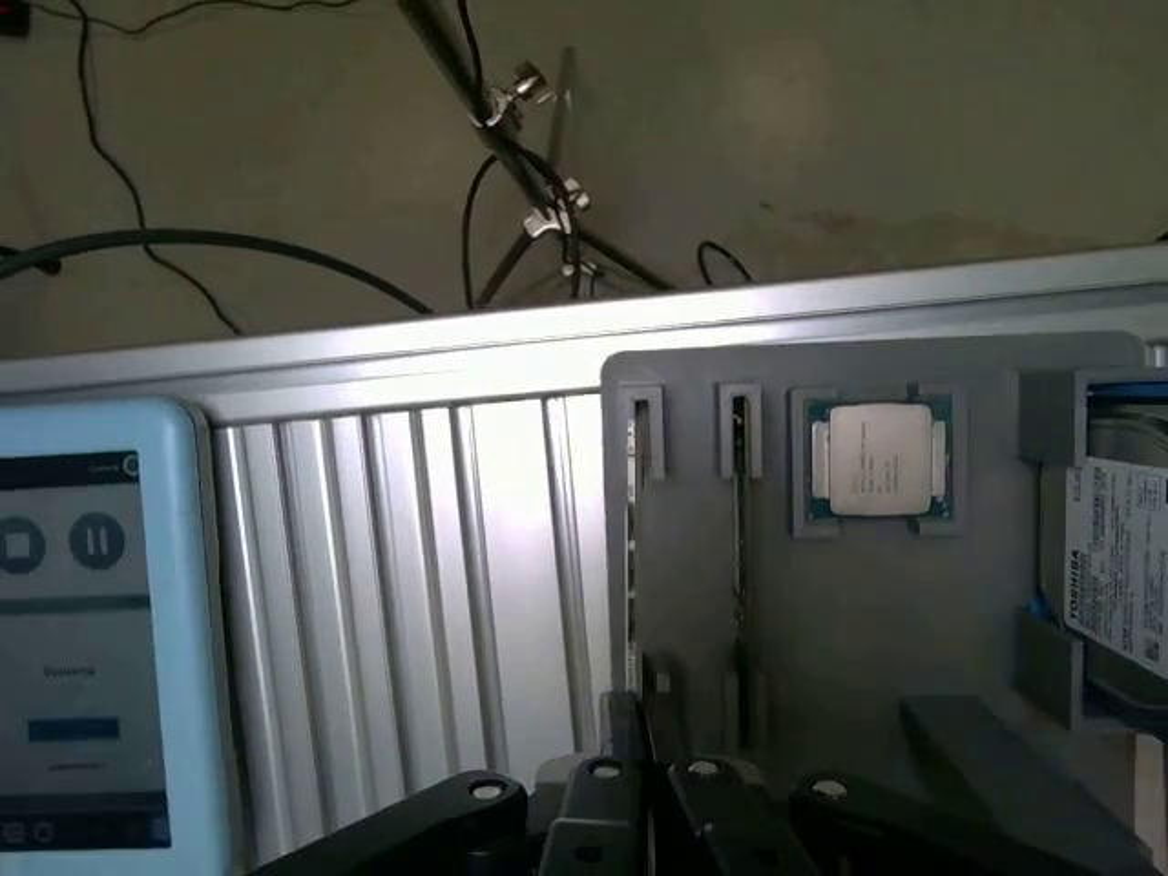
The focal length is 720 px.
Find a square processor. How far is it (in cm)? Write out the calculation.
Position in the image: (878, 455)
Endpoints: (812, 459), (949, 457)
Span in the image = √((949 − 812)² + (459 − 457)²) = 137 px
Actual span ≈ 5.1 cm
Depth = focal length × actual span / span in the image = 720 × 5.1 / 137 = 26.8 cm
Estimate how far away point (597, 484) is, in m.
0.30
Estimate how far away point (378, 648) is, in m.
0.31
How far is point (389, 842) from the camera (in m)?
0.09
